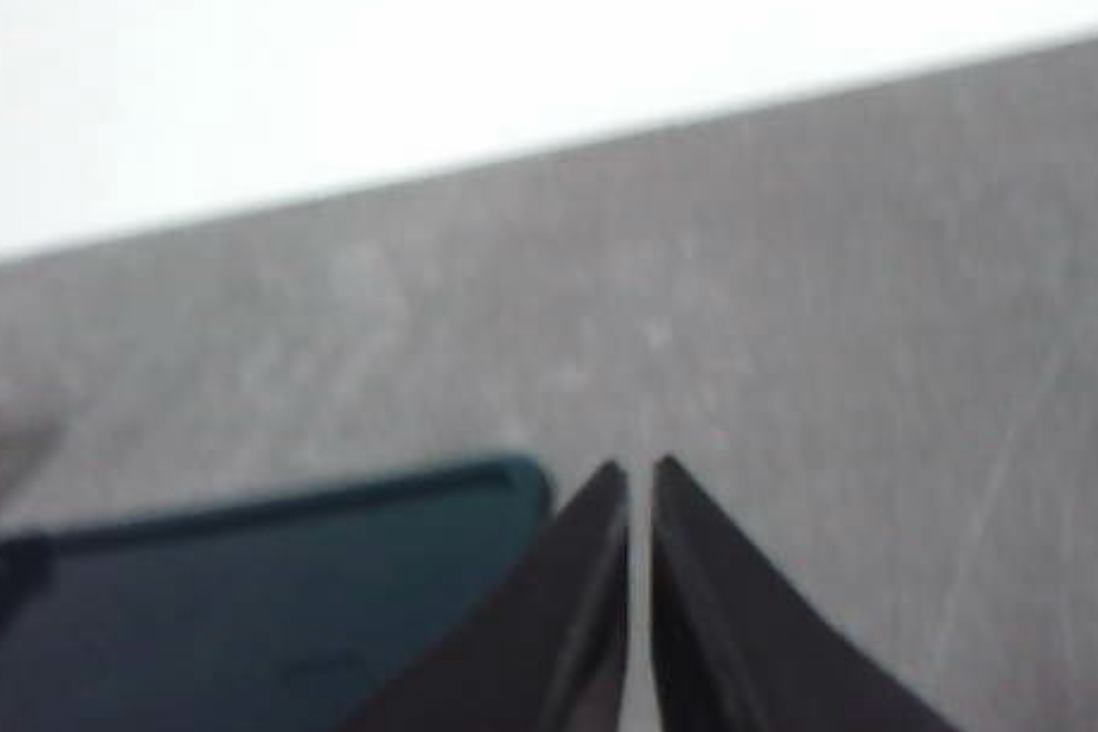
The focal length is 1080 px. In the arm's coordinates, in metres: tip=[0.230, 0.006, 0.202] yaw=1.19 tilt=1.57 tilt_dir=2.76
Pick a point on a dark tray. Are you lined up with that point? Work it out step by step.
Dark tray: pixel (211, 625)
Where the gripper would land if lowered vertically: below the image
Gap right in the image ≈ -0.202 m
Gap up in the image ≈ 0.210 m
Image right, in the arm's axes = (cos(yaw), sin(yaw)) = (cos(1.19), sin(1.19)) = (0.372, 0.928)
Image up, in the arm's axes = (-sin(yaw), cos(yaw)) = (-0.928, 0.372)
Move = gap right * image right + gap up * image up = -0.202 * (0.372, 0.928) + 0.210 * (-0.928, 0.372) = (-0.270, -0.109) m
New position = tip + move = (0.230, 0.006) + (-0.270, -0.109) = (-0.040, -0.103) m
Length of the move = sqrt((-0.270)^2 + (-0.109)^2) = 0.291 m
Lined up (within 0.02 m)? 0.291 >= 0.02, so no
